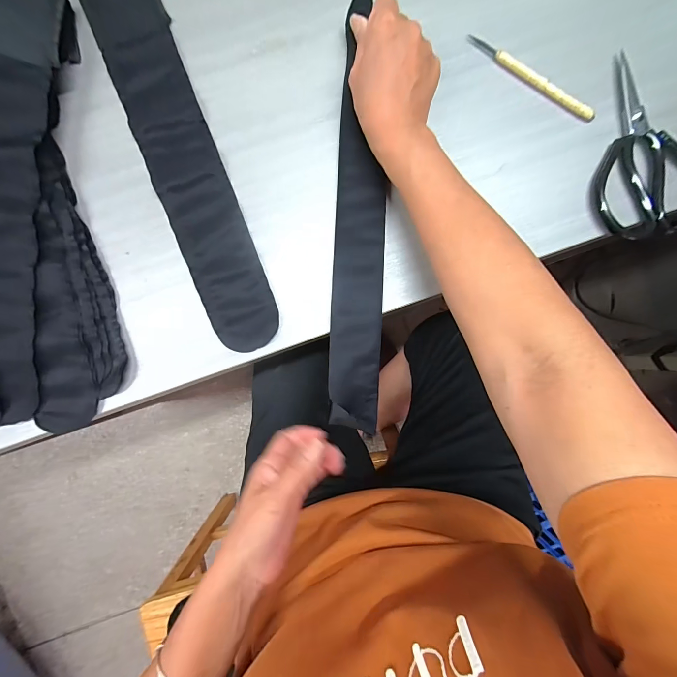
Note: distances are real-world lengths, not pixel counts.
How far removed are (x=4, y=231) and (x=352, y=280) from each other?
315 mm

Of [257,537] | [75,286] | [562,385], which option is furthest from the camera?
[75,286]

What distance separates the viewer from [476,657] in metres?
0.185

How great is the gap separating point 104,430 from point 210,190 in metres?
1.013

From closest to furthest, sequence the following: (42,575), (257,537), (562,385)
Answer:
(562,385), (257,537), (42,575)

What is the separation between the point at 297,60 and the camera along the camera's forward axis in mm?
335

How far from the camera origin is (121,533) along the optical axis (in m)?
1.053

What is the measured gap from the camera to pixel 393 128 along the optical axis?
0.904 feet

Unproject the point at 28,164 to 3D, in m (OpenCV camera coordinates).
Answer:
(-0.280, -0.158, 0.297)

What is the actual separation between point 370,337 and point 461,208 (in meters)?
0.133

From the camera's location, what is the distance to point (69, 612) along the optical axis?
102.1 cm

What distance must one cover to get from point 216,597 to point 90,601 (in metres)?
1.198

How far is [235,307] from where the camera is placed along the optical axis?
1.059 feet

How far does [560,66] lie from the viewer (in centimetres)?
33.2

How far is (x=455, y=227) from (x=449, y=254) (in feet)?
0.067

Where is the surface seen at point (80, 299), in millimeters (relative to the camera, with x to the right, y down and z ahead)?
(-247, -37, 314)

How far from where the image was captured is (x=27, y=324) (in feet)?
0.985

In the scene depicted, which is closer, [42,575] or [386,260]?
[386,260]

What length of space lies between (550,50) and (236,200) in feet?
1.151

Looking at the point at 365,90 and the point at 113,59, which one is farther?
the point at 113,59

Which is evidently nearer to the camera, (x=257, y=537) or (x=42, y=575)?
(x=257, y=537)

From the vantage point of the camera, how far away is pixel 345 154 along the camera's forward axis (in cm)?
32.4

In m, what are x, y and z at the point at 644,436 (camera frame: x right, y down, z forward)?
(0.158, 0.050, 0.169)
